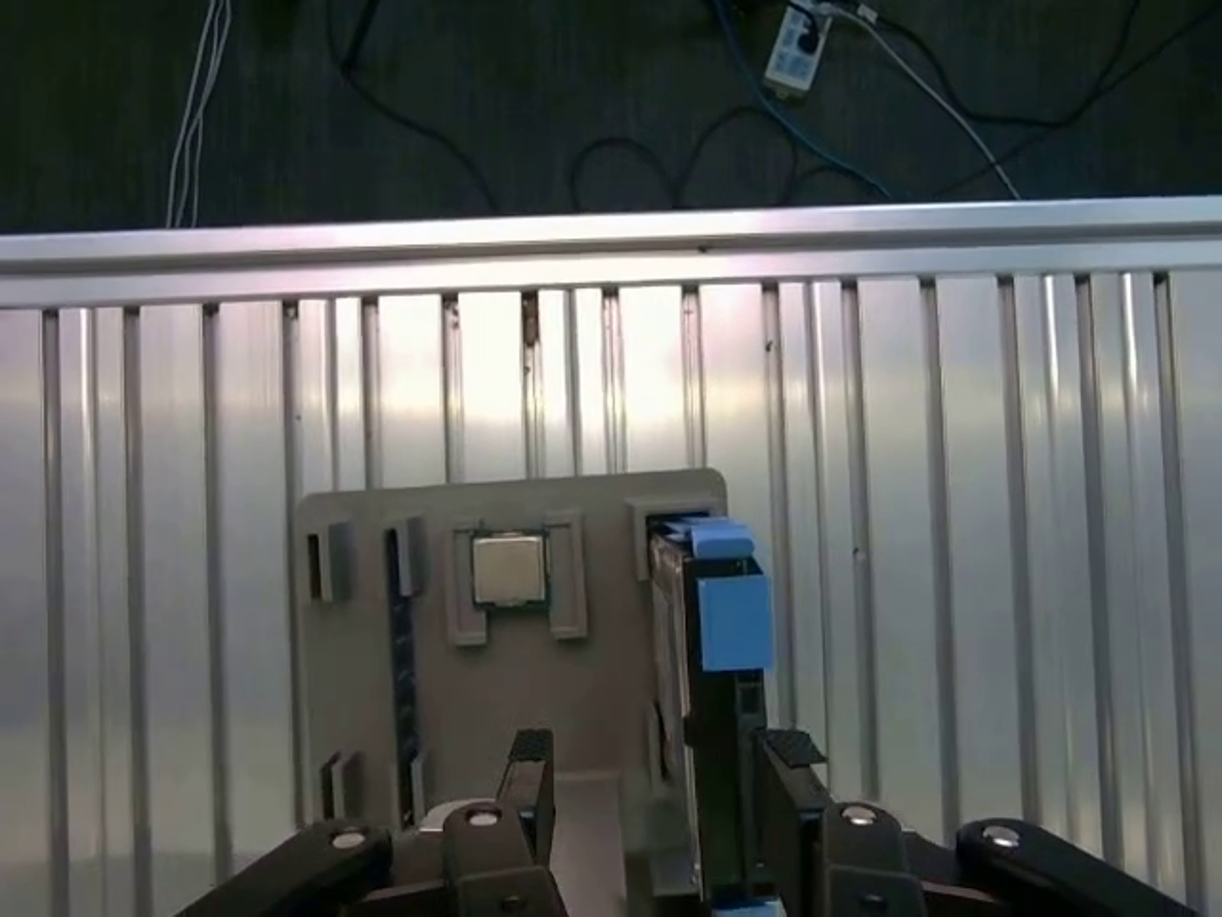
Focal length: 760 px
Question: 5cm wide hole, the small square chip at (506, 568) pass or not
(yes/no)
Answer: Yes

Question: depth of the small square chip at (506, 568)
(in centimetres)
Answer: Roughly 35.1cm

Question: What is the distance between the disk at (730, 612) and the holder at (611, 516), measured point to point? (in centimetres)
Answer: Roughly 15.6cm

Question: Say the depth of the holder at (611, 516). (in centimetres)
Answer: Roughly 36.4cm

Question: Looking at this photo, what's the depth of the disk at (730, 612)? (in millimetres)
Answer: Roughly 213mm

